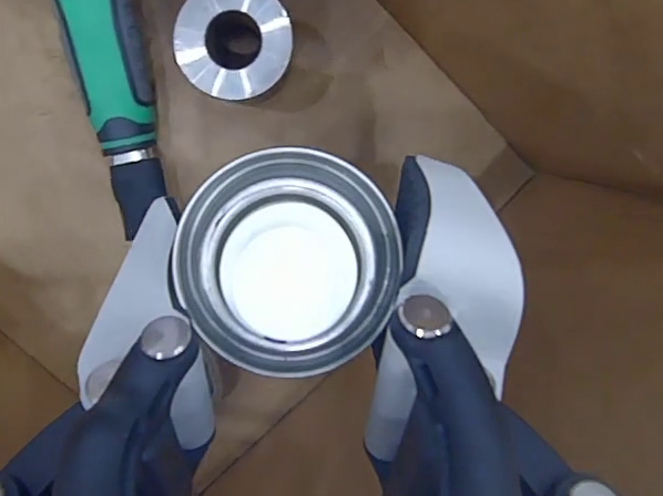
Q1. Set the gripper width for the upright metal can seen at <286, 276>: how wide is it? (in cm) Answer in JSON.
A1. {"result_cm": 3.9}

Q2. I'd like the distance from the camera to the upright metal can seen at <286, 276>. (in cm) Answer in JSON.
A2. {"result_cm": 9.0}

